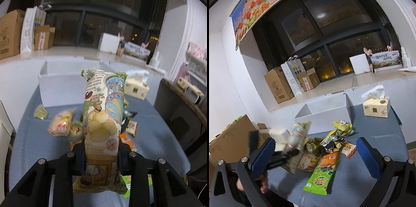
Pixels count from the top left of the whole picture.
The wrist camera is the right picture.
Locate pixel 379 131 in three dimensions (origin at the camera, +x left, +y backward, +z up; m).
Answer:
(-0.281, -0.327, -0.111)

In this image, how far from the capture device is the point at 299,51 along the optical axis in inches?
44.49

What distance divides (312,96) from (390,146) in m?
0.64

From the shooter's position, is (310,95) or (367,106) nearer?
(367,106)

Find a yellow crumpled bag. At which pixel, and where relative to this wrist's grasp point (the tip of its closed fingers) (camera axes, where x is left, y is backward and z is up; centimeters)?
[343,127], offset (-11.7, -23.8, -4.9)

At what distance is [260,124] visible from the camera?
1306 millimetres

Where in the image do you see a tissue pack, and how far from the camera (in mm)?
(377, 106), 383 mm

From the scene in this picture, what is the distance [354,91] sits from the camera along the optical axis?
0.57m

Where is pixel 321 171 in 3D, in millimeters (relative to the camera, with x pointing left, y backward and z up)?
(-30, -270, -226)

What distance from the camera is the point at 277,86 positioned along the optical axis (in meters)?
1.05

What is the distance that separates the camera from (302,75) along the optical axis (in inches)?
39.99

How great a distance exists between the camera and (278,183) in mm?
283

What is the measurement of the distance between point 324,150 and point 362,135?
0.18 m

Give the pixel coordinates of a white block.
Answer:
[359,63]

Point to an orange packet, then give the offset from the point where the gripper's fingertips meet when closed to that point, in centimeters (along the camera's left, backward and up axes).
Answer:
(330,159), offset (-5.7, -16.5, -14.5)

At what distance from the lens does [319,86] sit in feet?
3.40

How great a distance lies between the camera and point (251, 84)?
0.95m

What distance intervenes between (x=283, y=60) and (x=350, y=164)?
1.50 metres

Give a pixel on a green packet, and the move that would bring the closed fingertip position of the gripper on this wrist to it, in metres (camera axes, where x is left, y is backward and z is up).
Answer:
(319, 181), offset (-0.015, -0.102, -0.192)

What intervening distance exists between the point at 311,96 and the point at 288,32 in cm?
107.2

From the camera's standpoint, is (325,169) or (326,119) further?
(326,119)

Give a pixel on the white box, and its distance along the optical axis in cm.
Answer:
(324,114), 45.7 cm

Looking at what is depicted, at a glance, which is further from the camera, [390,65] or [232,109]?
[232,109]
